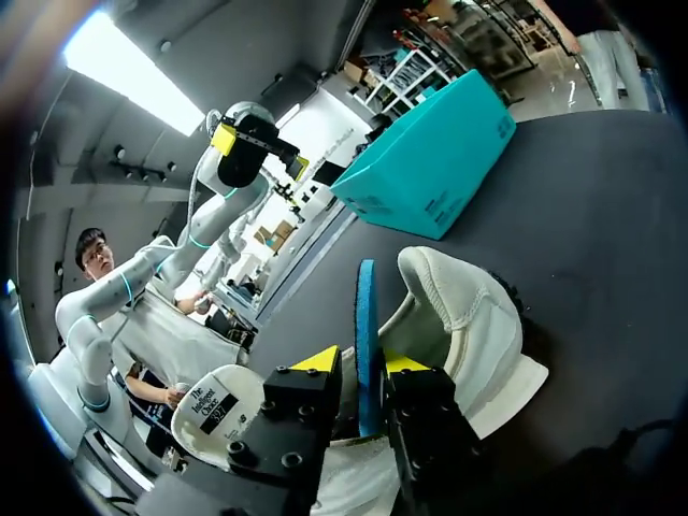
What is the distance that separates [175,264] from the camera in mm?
496

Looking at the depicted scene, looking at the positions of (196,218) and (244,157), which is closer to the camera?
(244,157)

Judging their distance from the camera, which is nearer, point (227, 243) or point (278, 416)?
point (278, 416)

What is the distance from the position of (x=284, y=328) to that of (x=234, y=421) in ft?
1.767

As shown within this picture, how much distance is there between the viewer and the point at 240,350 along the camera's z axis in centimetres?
85.7

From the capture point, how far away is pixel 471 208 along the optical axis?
0.947ft

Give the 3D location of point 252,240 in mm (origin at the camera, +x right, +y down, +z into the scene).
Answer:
(-2206, -492, 4186)

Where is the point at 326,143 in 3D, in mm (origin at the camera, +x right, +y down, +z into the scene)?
(-722, -2504, 4167)

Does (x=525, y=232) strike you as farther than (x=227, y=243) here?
No

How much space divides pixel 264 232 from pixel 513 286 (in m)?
4.553

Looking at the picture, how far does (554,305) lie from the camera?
0.124m

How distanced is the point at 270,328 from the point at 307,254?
502 millimetres

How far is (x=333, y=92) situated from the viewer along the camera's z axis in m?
3.867

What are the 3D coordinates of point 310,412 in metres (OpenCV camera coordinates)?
(-0.017, 0.049, 0.062)

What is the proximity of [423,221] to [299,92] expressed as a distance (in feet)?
17.104

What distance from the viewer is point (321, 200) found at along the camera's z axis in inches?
74.33

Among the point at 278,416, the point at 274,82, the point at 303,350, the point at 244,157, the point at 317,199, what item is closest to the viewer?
the point at 278,416

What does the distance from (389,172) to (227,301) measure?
207.3 cm

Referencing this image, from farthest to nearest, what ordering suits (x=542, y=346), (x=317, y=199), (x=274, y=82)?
(x=274, y=82)
(x=317, y=199)
(x=542, y=346)

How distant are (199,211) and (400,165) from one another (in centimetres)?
50.8

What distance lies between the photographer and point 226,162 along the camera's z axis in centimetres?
26.2

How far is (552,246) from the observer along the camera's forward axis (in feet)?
0.496

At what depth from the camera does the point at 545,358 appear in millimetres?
108
